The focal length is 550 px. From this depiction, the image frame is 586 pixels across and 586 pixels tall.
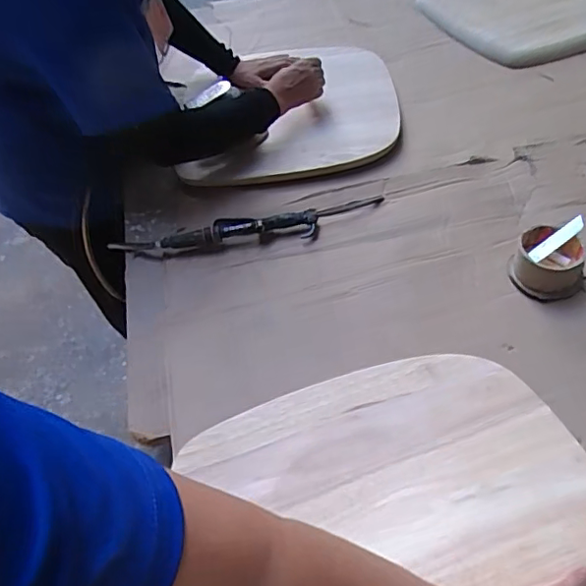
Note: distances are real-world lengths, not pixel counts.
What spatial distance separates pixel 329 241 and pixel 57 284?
1.542m

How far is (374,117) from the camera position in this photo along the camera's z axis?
96.0 cm

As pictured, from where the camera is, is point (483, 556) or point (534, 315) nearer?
point (483, 556)

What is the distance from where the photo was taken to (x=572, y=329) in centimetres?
67.2

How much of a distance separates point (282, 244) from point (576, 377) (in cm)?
43.9

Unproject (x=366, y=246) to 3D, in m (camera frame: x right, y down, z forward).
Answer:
(0.108, -0.069, 0.807)

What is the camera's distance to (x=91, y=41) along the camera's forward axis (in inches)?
34.11

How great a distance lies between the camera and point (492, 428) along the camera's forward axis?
580 mm

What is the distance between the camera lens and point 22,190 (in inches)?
39.08

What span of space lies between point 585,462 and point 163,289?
1.906 ft

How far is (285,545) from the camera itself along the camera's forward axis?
12.59 inches

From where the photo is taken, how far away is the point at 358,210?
85.1 cm

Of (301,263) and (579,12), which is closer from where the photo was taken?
(301,263)

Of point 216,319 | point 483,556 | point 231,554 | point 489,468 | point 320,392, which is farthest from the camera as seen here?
point 216,319

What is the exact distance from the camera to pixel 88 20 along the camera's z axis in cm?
87.0

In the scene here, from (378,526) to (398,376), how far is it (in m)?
0.164

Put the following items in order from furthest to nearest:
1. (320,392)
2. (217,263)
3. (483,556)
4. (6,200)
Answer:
(6,200), (217,263), (320,392), (483,556)

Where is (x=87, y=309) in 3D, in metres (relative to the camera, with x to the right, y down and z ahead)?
(-0.704, 0.054, 1.956)

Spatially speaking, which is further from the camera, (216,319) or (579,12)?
(579,12)

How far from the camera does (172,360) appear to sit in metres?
0.734

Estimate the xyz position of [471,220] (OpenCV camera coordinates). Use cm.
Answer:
(26.2, -10.6, 79.2)

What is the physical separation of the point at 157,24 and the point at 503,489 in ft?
3.219

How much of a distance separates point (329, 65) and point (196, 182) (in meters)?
0.392
